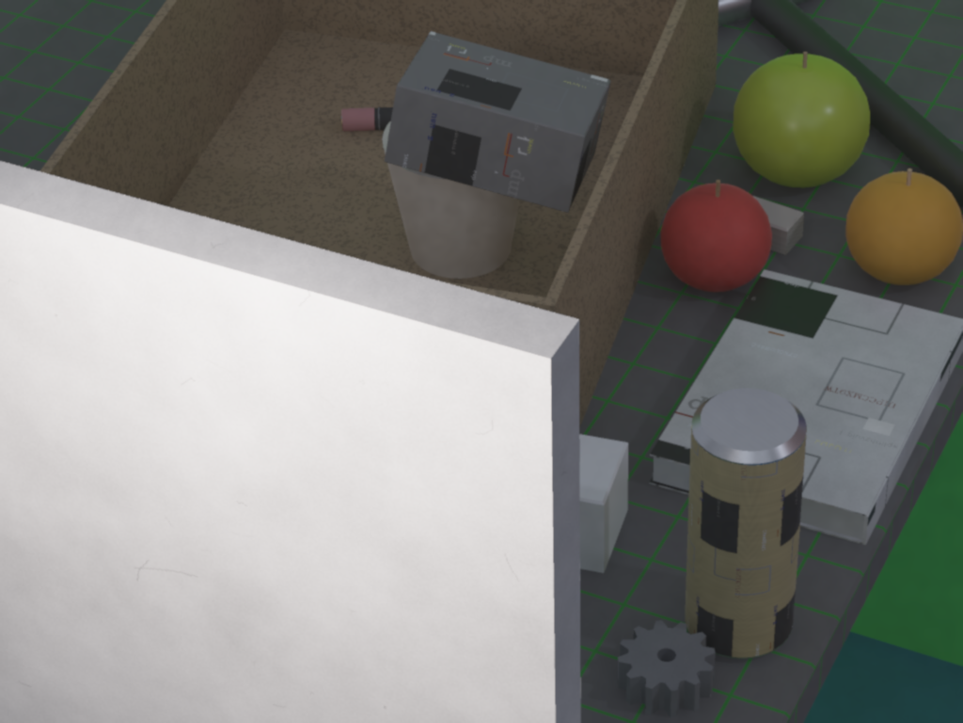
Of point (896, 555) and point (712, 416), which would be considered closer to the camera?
point (712, 416)

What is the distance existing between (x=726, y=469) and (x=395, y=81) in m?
0.56

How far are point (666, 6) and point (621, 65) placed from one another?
5.7cm

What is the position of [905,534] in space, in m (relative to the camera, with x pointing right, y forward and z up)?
(0.362, 2.127, -0.147)

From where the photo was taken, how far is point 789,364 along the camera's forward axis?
1.36 m

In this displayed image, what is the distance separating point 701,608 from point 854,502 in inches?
4.66

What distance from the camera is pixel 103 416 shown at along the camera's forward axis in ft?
2.69

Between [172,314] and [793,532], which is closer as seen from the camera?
[172,314]

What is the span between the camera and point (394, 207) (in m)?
1.51

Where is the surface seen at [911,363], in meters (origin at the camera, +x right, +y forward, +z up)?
(0.234, 1.354, -0.001)

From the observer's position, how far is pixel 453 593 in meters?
0.80

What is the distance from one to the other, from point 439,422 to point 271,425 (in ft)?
0.21

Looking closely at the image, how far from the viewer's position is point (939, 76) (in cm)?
161.3

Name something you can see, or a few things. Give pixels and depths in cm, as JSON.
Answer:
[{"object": "book", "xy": [840, 387], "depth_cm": 134.1}, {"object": "can", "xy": [744, 521], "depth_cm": 115.2}]

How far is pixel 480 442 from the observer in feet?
2.46

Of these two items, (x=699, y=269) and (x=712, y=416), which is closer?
(x=712, y=416)

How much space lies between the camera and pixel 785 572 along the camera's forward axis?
3.883 feet

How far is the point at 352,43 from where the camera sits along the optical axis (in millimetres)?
1659
